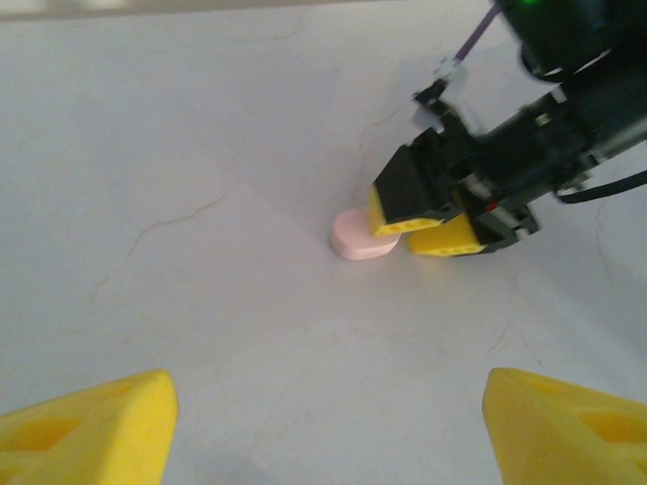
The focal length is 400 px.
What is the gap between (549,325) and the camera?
337 mm

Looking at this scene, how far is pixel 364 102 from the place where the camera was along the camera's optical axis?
0.45 metres

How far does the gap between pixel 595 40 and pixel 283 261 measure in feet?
0.80

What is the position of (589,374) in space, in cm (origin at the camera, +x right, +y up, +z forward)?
(21.6, -10.9, 32.0)

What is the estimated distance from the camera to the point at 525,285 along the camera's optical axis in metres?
0.35

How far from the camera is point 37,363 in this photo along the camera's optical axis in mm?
252

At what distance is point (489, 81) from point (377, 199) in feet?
1.12

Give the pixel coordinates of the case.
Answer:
[356, 240]

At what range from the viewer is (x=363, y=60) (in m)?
0.49

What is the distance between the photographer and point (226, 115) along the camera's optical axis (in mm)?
395

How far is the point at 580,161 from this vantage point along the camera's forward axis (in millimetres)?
236

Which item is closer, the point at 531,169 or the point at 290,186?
the point at 531,169

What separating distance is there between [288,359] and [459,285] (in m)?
0.16

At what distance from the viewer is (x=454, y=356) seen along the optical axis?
306 millimetres

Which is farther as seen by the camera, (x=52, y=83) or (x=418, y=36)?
(x=418, y=36)

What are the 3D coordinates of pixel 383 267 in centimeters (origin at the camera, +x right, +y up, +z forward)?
(5.0, -2.3, 33.7)

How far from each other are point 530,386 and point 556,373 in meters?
0.29

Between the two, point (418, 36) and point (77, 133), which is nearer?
point (77, 133)
